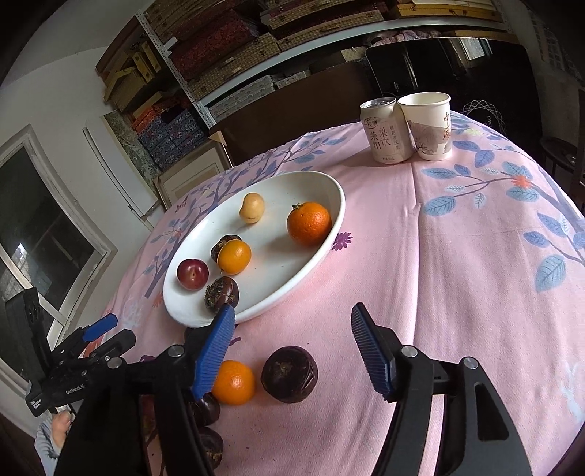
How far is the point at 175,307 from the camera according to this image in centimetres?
23.0

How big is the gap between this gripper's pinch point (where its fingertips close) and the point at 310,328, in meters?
0.058

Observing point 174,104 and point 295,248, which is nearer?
point 295,248

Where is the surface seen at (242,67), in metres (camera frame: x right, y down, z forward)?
(-0.259, -0.913, 0.832)

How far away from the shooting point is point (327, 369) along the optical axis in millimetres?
146

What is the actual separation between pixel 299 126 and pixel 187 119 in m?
0.741

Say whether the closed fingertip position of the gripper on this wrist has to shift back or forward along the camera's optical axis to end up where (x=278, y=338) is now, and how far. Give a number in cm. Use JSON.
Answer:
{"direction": "forward", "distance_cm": 5.5}

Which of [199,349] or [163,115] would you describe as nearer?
[199,349]

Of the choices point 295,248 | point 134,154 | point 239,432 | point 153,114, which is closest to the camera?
point 239,432

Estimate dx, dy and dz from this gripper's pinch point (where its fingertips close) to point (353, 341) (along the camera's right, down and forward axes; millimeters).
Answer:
(42, 31, 24)

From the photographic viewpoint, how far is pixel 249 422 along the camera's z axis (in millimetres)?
137

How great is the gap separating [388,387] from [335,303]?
4.84 inches

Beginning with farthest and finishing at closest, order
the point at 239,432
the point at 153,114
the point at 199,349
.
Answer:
the point at 153,114 → the point at 239,432 → the point at 199,349

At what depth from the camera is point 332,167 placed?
0.354 metres

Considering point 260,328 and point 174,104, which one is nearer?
point 260,328

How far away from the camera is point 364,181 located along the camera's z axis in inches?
11.35

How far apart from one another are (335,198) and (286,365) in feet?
0.577

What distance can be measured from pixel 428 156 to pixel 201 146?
48.65 inches

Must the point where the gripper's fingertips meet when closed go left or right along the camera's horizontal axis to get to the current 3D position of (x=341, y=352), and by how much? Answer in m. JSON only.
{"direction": "right", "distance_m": 0.033}

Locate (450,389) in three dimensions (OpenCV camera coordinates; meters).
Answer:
(0.059, 0.053, 0.058)

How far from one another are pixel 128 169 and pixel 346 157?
1.541 metres

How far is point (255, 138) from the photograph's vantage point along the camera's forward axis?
1.101 meters

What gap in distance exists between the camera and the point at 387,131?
0.252m

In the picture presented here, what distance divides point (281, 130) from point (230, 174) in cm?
63.9

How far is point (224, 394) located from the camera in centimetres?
13.7

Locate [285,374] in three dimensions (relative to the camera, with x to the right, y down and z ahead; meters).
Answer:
(-0.006, 0.083, 0.135)

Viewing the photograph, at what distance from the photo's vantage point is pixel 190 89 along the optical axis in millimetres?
930
